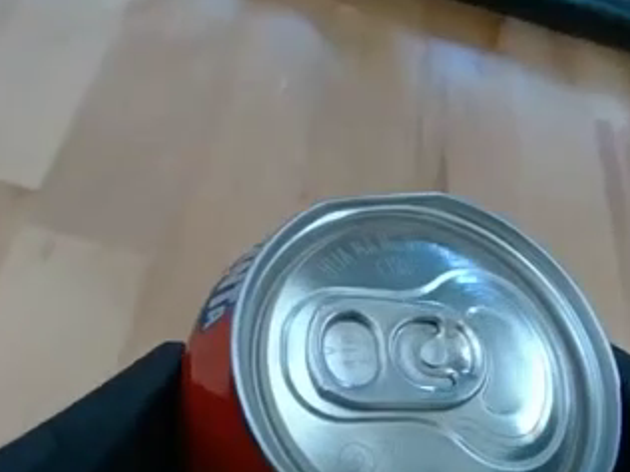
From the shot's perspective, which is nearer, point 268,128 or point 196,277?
point 196,277

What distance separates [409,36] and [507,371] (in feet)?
0.904

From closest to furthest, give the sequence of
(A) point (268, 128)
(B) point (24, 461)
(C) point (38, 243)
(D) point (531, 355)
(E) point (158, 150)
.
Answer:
1. (B) point (24, 461)
2. (D) point (531, 355)
3. (C) point (38, 243)
4. (E) point (158, 150)
5. (A) point (268, 128)

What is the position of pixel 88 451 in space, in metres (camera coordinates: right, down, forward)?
(-0.024, 0.023, 0.067)

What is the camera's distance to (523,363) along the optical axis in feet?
0.286

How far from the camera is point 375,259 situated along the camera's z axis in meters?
0.092

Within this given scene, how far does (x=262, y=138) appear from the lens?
0.271 m

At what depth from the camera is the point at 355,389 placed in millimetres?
80

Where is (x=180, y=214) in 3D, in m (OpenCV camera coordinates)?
(-0.050, -0.008, 0.239)

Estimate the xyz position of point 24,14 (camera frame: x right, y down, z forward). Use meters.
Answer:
(-0.126, -0.096, 0.277)

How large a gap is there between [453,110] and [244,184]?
0.378 feet

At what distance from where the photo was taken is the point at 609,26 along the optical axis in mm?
366

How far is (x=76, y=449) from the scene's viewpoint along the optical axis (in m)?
0.067

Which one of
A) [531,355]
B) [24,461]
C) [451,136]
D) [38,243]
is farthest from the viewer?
[451,136]

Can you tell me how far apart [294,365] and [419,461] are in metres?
0.019

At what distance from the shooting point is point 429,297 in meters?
0.090

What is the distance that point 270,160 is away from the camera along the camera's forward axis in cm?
26.5

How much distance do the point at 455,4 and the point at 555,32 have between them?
6.0 centimetres

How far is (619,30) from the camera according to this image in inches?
14.45

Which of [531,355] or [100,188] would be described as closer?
[531,355]

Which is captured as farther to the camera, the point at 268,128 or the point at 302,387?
the point at 268,128

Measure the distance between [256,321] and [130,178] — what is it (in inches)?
6.90

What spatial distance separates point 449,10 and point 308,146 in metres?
0.140
